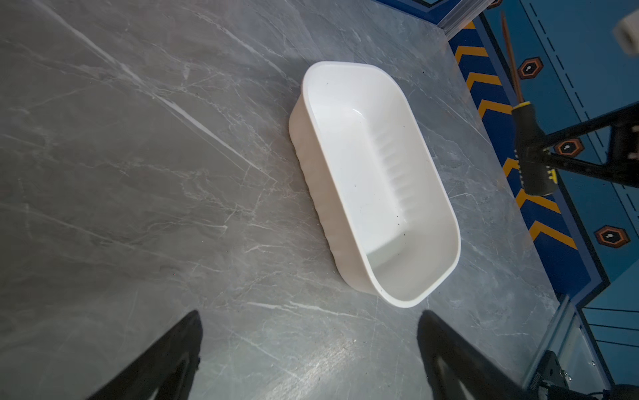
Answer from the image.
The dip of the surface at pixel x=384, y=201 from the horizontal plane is 1°.
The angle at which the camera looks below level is 55°.
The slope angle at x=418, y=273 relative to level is 80°.
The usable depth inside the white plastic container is 6 centimeters.
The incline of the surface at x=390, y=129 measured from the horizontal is 76°.
